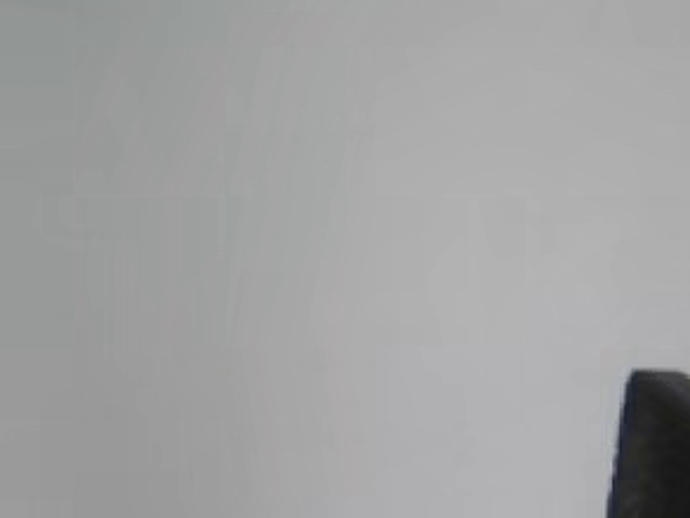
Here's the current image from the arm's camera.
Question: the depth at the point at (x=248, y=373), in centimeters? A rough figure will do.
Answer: 29 centimeters

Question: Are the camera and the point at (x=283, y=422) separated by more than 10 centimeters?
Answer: yes

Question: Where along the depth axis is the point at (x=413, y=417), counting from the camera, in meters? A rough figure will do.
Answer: 0.30 meters

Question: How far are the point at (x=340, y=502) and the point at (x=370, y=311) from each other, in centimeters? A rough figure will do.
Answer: 5 centimeters

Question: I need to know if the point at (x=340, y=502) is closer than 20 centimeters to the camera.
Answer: no

